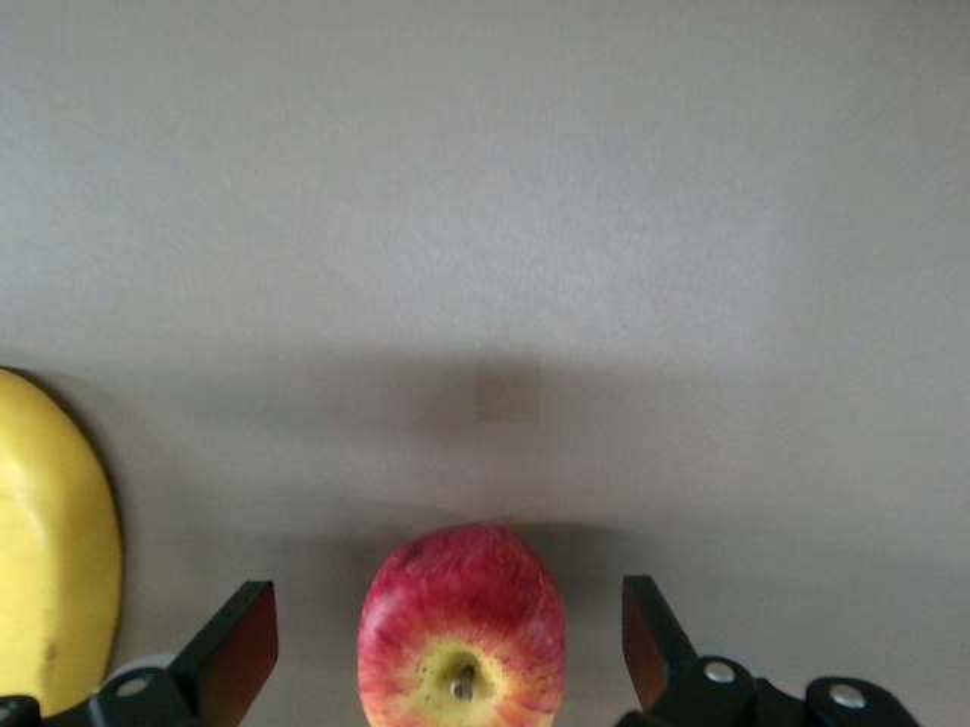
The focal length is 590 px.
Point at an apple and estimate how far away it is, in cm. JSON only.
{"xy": [463, 620], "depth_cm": 17.3}
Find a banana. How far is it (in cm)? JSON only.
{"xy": [58, 518], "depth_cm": 20.0}
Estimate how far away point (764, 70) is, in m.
0.202
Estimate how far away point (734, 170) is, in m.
0.206
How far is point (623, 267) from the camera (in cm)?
21.1
